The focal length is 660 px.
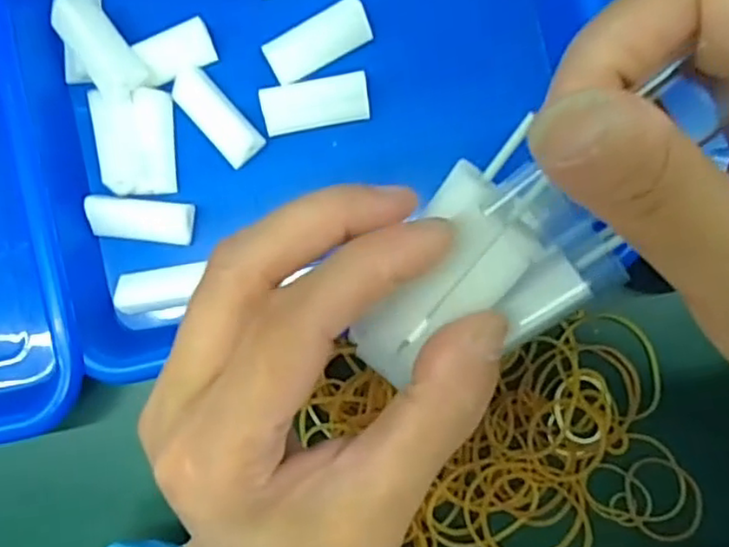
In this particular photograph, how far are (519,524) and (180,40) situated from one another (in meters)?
0.256

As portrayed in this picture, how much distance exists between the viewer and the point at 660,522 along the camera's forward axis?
0.955 feet

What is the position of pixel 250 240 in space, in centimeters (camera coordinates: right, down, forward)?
(-2.7, -0.8, 15.4)

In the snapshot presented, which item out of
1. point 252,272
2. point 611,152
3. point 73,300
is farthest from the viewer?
point 73,300

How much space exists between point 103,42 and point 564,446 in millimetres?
262

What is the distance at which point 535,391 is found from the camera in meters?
0.289

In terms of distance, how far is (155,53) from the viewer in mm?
279

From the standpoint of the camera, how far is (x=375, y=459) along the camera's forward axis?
0.531 feet

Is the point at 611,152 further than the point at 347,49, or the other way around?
the point at 347,49

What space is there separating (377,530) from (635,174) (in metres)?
0.102

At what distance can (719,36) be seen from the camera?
0.432 feet

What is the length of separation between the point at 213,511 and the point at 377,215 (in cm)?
7.8

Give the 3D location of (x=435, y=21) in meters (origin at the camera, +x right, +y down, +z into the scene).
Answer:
(0.029, -0.108, 0.288)

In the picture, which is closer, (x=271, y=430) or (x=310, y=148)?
(x=271, y=430)

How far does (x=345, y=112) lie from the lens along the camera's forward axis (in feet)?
0.941

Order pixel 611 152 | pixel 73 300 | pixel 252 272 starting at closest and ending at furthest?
pixel 611 152 → pixel 252 272 → pixel 73 300

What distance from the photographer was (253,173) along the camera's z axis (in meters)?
0.292

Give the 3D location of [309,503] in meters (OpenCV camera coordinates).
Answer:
(-0.014, 0.057, 0.161)

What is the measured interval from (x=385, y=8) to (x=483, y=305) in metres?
0.177

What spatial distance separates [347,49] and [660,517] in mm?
241

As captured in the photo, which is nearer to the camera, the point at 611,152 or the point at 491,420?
the point at 611,152

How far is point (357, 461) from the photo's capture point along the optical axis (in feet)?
0.537

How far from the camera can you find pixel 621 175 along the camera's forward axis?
13.1 cm
